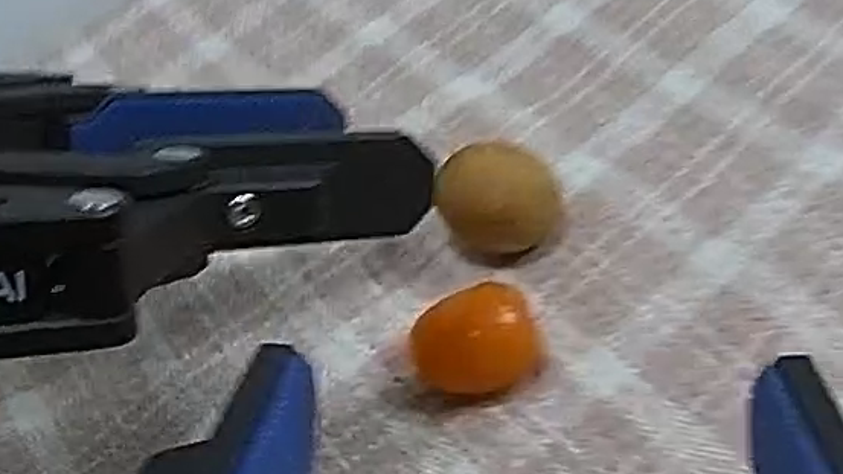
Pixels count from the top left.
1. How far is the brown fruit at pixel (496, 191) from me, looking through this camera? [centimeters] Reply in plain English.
The camera depth at the brown fruit at pixel (496, 191) is 21.9 centimeters.
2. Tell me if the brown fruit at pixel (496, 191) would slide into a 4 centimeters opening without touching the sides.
yes
